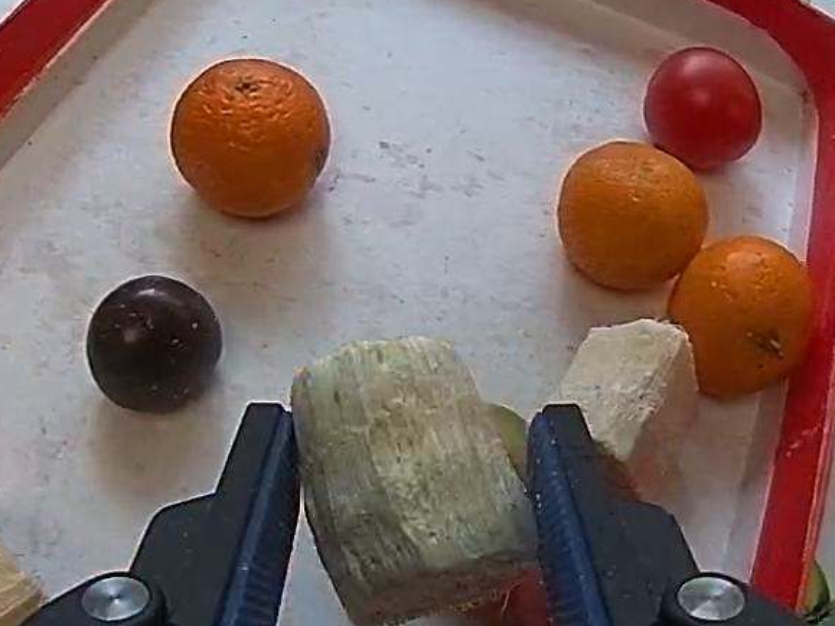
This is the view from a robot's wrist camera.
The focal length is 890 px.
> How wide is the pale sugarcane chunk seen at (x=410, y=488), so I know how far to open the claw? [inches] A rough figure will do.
1
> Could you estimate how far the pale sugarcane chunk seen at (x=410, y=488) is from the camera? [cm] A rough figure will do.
11
